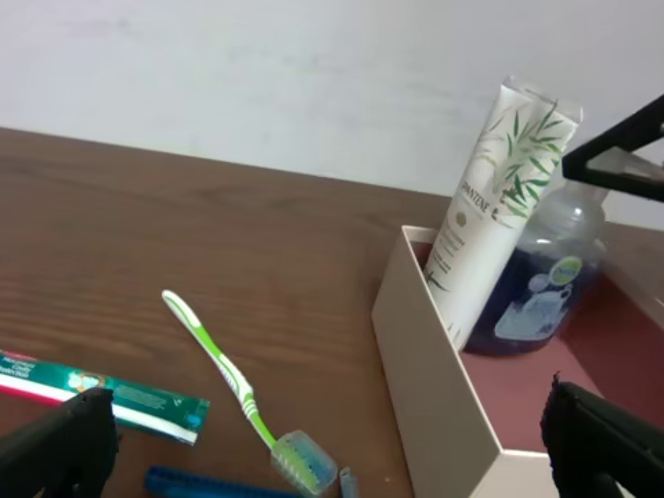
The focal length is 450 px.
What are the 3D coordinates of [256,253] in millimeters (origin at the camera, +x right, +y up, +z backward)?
(-73, -5, -433)

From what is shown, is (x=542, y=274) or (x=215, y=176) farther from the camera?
(x=215, y=176)

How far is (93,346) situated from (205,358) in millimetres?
75

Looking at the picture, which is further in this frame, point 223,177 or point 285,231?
point 223,177

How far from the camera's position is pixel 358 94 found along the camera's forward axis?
56.8cm

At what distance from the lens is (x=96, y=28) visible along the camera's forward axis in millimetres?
493

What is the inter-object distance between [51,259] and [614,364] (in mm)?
464

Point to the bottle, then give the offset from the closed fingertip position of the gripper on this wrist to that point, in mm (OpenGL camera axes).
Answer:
(545,277), offset (155, 14, -227)

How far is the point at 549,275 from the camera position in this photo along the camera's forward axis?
321 millimetres

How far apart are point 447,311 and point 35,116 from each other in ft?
1.757

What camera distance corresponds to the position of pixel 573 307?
0.348 m

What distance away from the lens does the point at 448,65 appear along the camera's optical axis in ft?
1.844

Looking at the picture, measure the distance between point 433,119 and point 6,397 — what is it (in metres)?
0.539

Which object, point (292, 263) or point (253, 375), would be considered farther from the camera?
point (292, 263)

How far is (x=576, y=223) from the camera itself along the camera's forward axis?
311 millimetres

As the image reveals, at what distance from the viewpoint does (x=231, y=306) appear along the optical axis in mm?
364

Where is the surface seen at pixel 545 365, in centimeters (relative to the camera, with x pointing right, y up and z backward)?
(18.2, -10.0, -38.6)

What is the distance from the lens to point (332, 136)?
59.4cm

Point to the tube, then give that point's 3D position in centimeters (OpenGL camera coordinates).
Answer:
[500,194], at (9.8, 3.2, -26.5)
